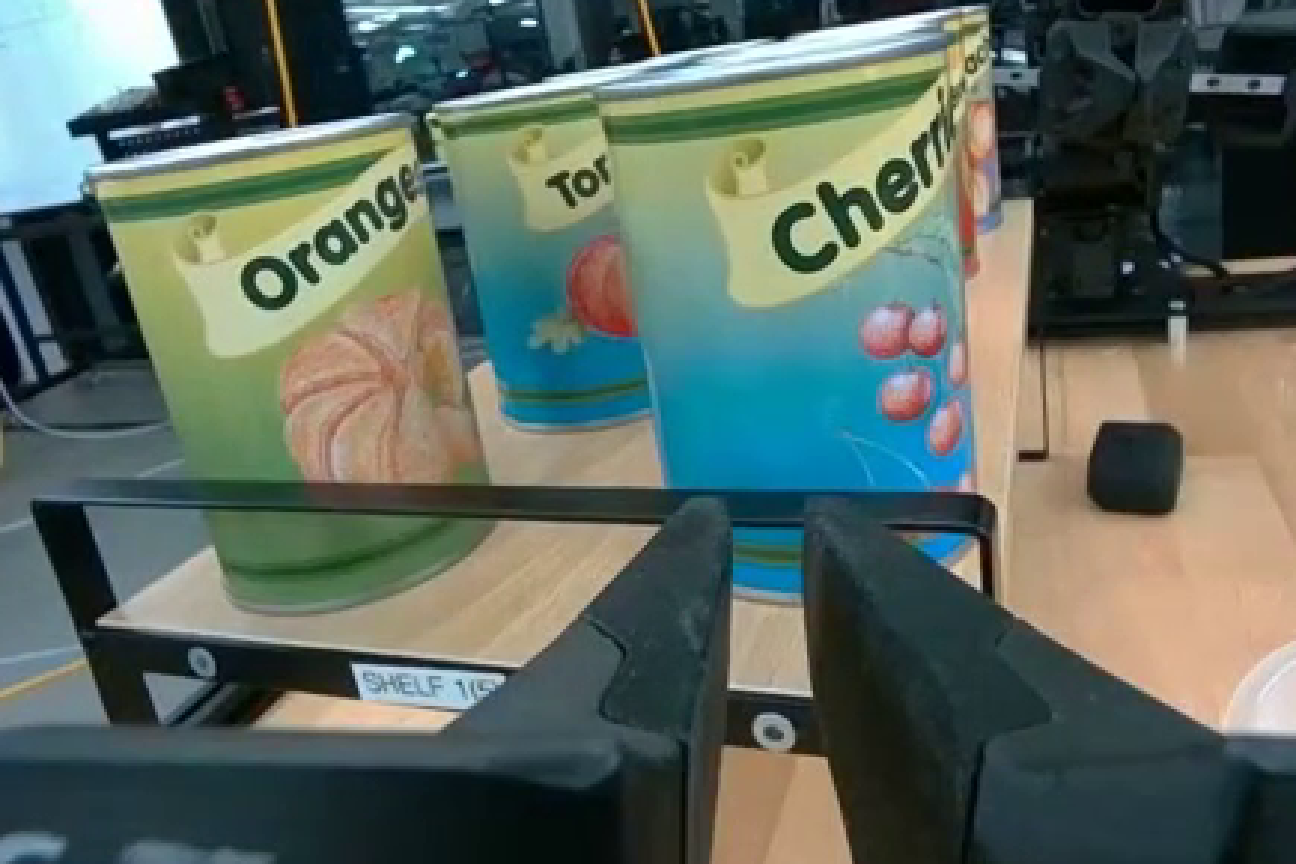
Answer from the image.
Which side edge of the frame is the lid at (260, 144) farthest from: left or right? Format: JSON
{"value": "right"}
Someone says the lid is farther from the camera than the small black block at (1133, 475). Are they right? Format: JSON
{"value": "no"}
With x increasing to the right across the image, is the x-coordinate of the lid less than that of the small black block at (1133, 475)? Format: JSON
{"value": "yes"}
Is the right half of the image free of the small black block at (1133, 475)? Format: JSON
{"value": "no"}
